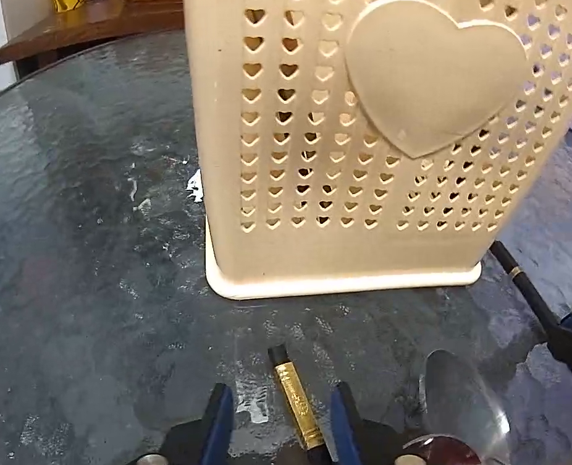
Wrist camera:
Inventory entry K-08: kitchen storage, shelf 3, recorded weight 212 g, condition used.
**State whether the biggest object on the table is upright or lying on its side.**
Upright

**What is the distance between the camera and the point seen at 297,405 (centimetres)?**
Seen from the camera, the point seen at 297,405 lies at a depth of 11.9 centimetres.

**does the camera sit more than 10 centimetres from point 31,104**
yes

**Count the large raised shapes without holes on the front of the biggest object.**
There is one large raised shape.

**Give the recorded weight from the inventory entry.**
212 g

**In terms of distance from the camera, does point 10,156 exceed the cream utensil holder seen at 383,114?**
yes

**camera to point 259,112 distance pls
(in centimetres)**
The depth of point 259,112 is 9.8 centimetres.

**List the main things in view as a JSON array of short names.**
["cream holder with heart-shaped holes", "black and gold stick-like handle", "black utensil handle with a gold band", "shiny spoon-shaped object", "dark tabletop", "blue and black gripper fingers"]

